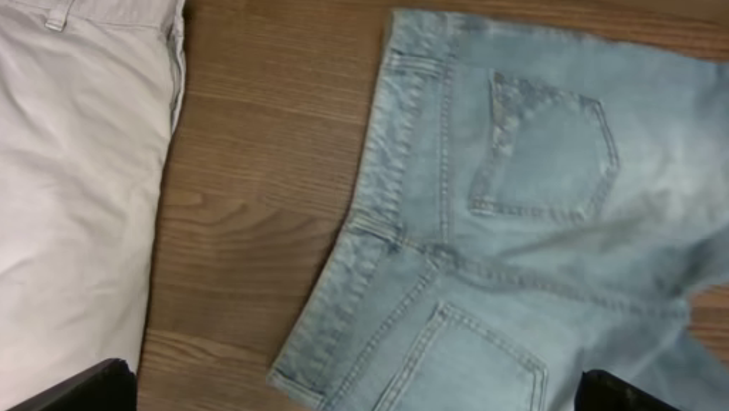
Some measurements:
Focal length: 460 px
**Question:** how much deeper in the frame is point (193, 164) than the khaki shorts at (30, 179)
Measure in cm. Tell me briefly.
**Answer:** Something like 5.9 cm.

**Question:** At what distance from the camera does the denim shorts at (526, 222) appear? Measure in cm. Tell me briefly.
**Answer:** The camera is 41.7 cm from the denim shorts at (526, 222).

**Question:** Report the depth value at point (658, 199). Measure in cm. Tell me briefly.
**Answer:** 41.8 cm, roughly.

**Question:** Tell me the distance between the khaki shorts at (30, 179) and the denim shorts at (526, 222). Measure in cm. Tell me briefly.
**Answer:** roughly 41.2 cm

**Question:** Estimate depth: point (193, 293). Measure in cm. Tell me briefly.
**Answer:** Close to 39.8 cm.

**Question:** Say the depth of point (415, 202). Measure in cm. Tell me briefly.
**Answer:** 41.6 cm, roughly.

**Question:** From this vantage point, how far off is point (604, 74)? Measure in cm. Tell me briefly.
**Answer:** Maybe 43.5 cm.

